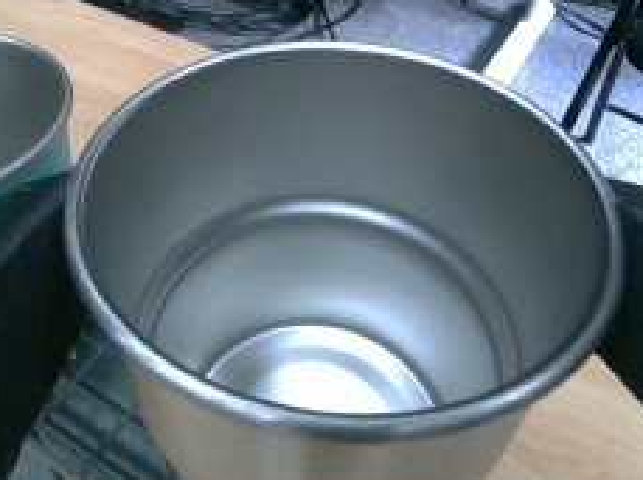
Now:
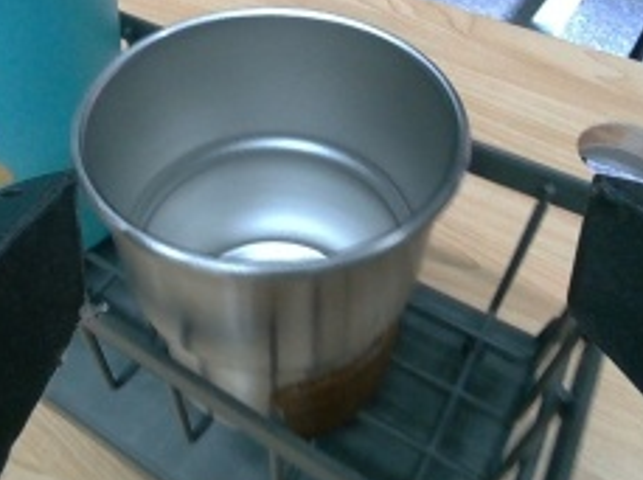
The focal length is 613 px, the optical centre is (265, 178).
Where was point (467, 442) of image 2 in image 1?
out of view
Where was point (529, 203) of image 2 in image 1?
hidden
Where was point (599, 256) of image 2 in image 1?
on the gripper
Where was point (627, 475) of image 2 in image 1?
out of view
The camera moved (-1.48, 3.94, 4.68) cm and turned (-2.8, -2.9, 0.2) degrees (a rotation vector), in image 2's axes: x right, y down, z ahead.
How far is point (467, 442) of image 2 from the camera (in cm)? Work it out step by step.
In image 1: out of view, so can't triangulate
Depth by eye ≈ 17.4 cm
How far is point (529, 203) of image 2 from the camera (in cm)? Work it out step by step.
In image 1: hidden, so can't triangulate
Depth by eye ≈ 27.6 cm
